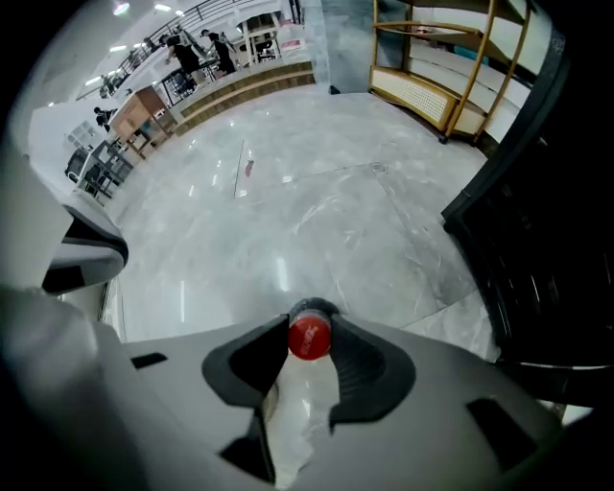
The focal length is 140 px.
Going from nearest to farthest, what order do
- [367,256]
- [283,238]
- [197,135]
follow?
1. [367,256]
2. [283,238]
3. [197,135]

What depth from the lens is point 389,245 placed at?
0.280 meters

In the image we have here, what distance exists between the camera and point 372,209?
1.037 ft

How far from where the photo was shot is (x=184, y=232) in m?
0.378

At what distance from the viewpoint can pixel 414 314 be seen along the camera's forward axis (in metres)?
0.225

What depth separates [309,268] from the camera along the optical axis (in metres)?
0.284

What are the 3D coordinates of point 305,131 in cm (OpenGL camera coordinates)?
(-1.7, 44.9, -48.8)

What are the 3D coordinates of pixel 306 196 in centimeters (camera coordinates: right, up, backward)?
(-0.8, 12.4, -35.4)

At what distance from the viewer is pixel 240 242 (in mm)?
330

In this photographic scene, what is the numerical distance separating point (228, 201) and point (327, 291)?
0.373 metres

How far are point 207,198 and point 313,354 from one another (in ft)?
1.754

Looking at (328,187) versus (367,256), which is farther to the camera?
(328,187)

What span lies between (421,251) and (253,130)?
0.823 m

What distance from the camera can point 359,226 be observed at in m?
0.304

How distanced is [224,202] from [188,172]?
42.1 centimetres

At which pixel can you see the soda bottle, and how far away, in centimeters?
(310, 339), 9.8 centimeters

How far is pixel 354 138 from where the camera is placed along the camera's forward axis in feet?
1.424

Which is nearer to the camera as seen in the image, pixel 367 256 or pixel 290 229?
pixel 367 256
